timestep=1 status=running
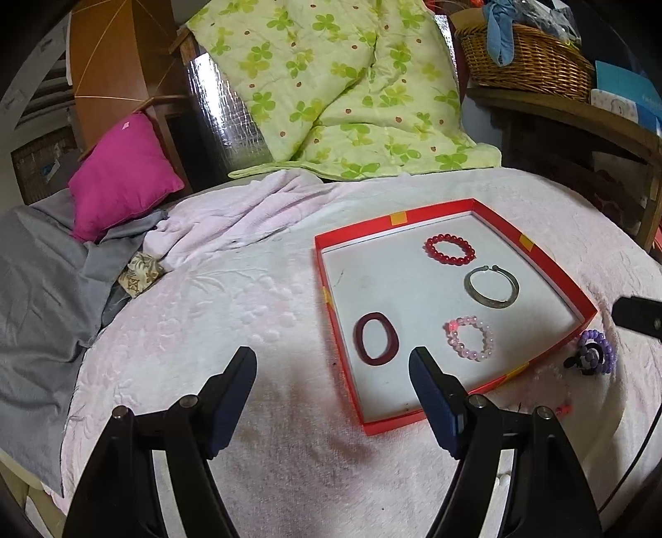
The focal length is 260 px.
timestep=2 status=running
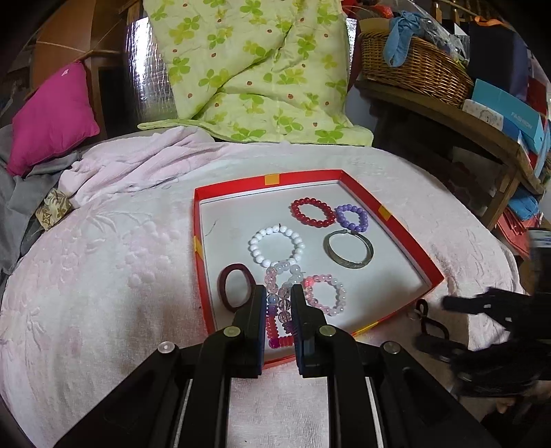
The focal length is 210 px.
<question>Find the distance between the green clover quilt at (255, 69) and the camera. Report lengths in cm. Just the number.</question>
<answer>63.6</answer>
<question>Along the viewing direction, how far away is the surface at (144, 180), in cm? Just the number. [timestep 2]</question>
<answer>40.3</answer>
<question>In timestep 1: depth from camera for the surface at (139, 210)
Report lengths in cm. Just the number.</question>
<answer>54.1</answer>
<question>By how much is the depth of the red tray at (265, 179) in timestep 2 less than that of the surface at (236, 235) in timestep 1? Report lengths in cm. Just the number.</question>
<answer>15.6</answer>
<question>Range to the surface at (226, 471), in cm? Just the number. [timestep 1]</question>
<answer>15.9</answer>
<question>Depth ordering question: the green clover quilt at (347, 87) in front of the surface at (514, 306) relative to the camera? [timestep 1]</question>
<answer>Nope</answer>
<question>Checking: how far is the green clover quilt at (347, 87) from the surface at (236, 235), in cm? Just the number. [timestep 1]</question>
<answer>64.8</answer>
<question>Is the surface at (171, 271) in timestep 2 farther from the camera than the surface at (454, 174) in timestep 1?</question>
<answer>Nope</answer>
